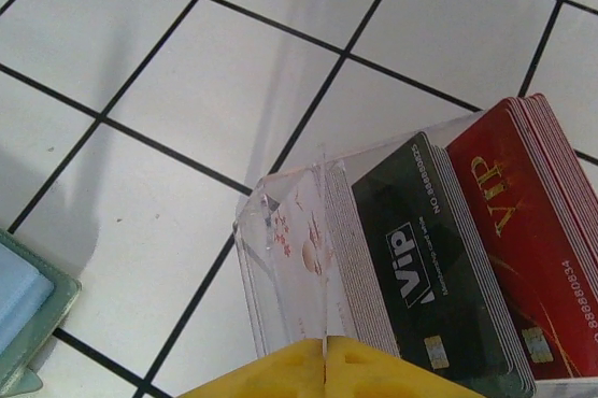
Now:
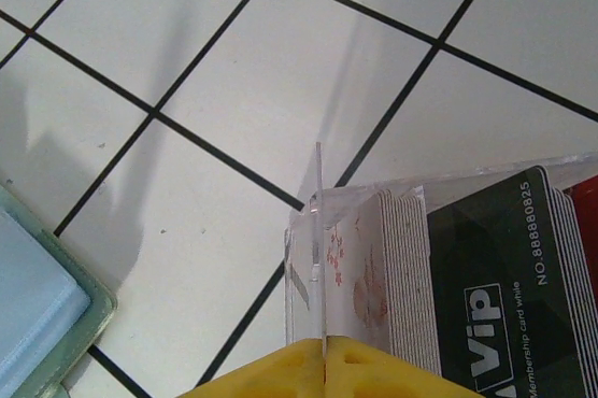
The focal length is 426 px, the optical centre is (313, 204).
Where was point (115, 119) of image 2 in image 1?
[63, 125]
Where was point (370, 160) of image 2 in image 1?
[298, 147]
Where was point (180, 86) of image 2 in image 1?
[124, 94]
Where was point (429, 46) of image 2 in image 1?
[338, 56]
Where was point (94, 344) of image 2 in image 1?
[59, 326]
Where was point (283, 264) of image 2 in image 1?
[233, 236]
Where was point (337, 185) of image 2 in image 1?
[274, 168]
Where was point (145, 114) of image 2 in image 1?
[92, 119]
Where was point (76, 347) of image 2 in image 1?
[43, 329]
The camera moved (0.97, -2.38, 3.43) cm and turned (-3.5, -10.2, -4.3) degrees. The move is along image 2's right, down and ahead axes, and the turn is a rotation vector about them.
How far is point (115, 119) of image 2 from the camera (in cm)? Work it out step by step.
Match in image 1: (63, 125)
Lens distortion: small
Corrected for the turn = (63, 125) rotated by (3.5, 10.2, 4.3) degrees = (160, 91)
Disparity in x = 160 − 115 = 45 px
Pixels from centre = 160 − 313 = -153 px
Depth = (focal length × move right − pixels from centre × move ahead) ÷ disparity = (426 × 0.97 − (-153) × 3.43) ÷ 45 = (413.22 − (-524.79)) ÷ 45 = 938.01 ÷ 45 = 20.8 cm
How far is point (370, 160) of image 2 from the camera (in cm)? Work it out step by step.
Match in image 1: (298, 147)
Lens distortion: small
Corrected for the turn = (298, 147) rotated by (3.5, 10.2, 4.3) degrees = (380, 121)
Disparity in y = 121 − 160 = -39 px
Pixels from centre = 121 − 204 = -83 px
Depth = (focal length × move down − pixels from centre × move ahead) ÷ disparity = (426 × (-2.38) − (-83) × 3.43) ÷ (-39) = (-1013.88 − (-284.69)) ÷ (-39) = -729.19 ÷ (-39) = 18.7 cm
